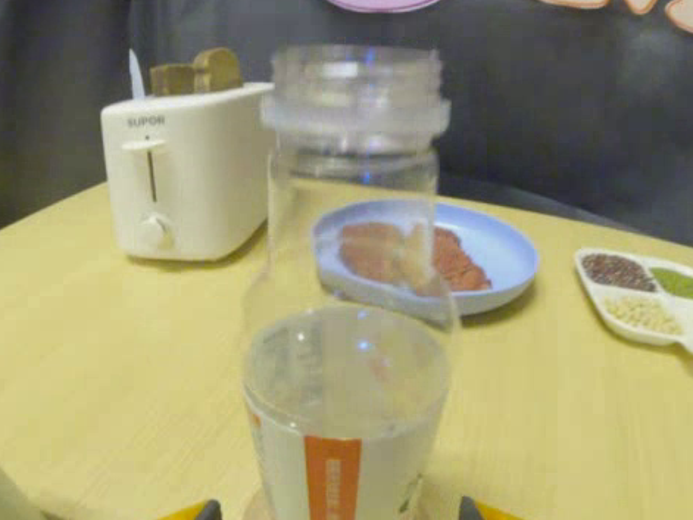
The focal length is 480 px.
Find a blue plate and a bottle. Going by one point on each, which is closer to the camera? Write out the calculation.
Blue plate: at (499, 246), depth ≈ 43.7 cm
Bottle: at (349, 310), depth ≈ 10.6 cm
Compare the depths: 10.6 < 43.7
Closer to the camera: bottle
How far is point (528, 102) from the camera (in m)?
0.62
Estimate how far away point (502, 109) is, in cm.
64.7
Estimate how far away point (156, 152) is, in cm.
36.1
